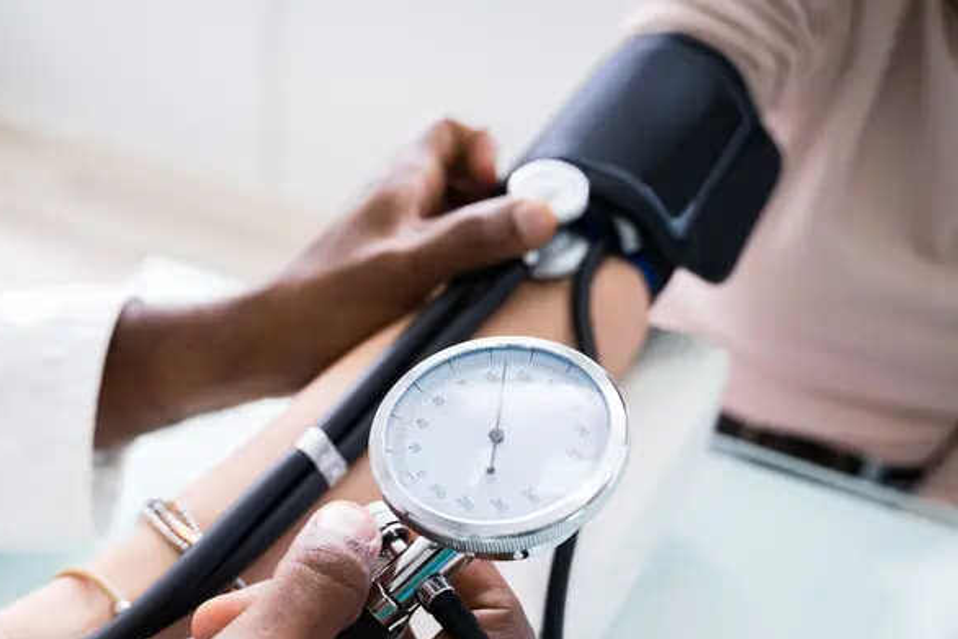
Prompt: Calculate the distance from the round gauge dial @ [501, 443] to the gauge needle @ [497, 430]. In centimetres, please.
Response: About 0.4 centimetres

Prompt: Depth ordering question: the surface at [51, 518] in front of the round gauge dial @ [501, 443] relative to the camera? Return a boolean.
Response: False

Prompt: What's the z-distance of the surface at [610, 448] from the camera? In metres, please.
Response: About 0.419 metres

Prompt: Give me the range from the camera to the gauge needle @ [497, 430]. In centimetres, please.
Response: About 43.2 centimetres

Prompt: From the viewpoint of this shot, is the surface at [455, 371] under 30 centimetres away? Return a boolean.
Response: False

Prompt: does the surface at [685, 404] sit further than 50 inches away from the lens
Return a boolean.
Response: False

